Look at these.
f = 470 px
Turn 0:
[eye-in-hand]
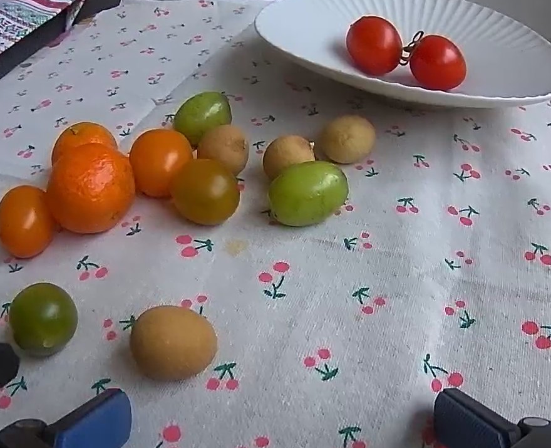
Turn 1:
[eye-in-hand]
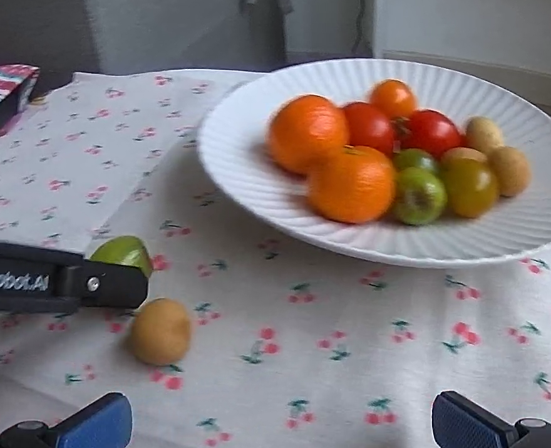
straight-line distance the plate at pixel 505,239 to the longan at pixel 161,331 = 14.8cm.
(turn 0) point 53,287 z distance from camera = 16.1cm.
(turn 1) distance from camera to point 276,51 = 106.7cm.
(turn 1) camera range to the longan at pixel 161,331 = 17.3cm.
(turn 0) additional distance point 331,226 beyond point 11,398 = 5.9cm.
